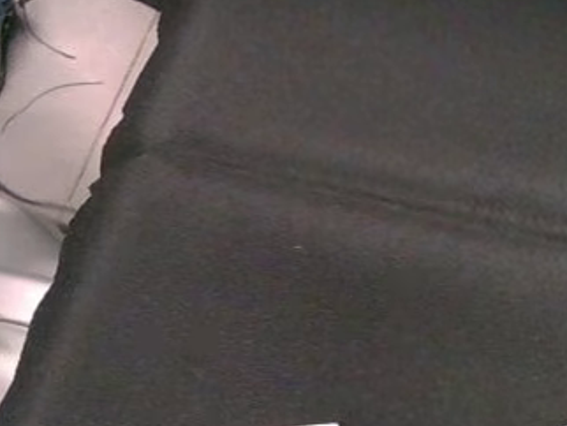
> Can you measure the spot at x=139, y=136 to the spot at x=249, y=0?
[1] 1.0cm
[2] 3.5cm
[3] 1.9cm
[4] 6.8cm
4
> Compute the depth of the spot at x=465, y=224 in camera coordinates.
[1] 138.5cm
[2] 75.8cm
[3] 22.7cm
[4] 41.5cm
3
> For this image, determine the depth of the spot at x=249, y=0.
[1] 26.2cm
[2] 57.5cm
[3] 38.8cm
1
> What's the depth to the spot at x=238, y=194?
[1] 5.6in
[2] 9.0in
2
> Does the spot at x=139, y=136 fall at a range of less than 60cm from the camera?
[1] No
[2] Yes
2
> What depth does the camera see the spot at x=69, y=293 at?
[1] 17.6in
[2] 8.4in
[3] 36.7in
2
